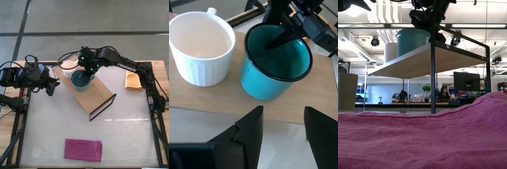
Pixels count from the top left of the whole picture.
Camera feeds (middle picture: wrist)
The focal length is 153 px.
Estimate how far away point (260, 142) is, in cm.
9.0
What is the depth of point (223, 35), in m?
0.236
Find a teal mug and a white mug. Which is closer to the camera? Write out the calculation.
Teal mug: at (276, 63), depth ≈ 30.4 cm
White mug: at (203, 47), depth ≈ 25.3 cm
Comparison: 25.3 < 30.4
Answer: white mug
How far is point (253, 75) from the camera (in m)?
0.224
